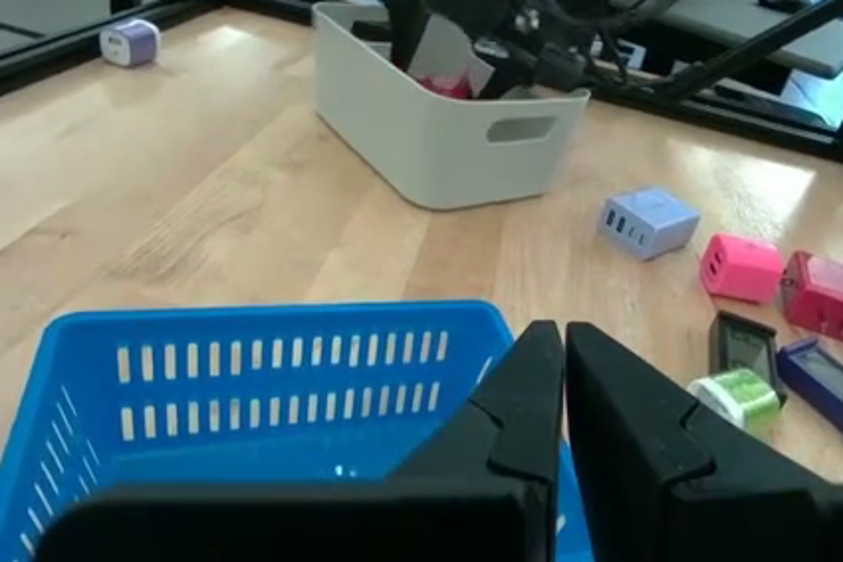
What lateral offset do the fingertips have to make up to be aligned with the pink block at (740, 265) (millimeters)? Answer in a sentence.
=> The lateral move that lines the hand up with the pink block at (740, 265) is 141 millimetres to the right.
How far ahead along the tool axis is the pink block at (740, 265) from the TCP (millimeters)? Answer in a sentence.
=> The along-axis distance from the fingertips to the pink block at (740, 265) works out to 280 millimetres.
